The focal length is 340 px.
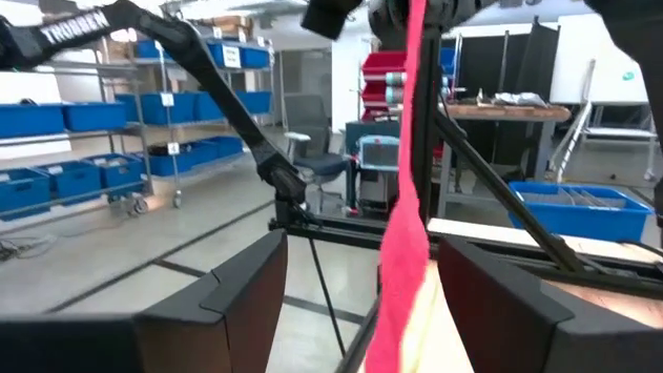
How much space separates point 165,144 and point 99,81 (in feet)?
2.45

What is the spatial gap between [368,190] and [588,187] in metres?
1.38

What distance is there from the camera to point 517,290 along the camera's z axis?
0.07 meters

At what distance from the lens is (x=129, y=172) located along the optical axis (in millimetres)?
3024

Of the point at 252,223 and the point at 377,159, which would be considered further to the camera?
the point at 252,223

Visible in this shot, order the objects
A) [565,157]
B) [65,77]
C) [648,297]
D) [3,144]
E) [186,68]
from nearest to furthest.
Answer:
[648,297] < [186,68] < [3,144] < [65,77] < [565,157]

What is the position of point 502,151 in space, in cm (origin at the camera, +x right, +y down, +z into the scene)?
(161.4, -32.6, 317.3)

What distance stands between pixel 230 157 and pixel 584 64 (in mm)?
4119

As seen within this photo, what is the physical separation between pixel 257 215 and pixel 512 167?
2319mm

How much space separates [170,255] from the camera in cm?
234.1

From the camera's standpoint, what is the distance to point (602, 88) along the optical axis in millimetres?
3675

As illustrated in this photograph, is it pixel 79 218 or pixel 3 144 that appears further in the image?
pixel 79 218

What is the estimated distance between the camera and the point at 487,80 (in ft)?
12.71

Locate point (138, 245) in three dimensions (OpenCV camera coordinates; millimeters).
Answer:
(-1434, 437, 2503)

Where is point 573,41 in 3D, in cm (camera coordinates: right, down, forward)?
(263.6, -158.1, 365.0)

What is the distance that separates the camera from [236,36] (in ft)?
12.04

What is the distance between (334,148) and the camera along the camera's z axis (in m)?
3.47

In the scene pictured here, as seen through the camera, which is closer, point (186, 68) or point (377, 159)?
point (186, 68)

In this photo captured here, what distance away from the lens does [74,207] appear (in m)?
2.91

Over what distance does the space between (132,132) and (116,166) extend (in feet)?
1.19

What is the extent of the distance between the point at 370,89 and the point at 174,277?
311.3 cm

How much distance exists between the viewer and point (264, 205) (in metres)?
3.33

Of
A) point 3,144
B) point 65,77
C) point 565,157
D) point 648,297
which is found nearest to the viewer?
point 648,297
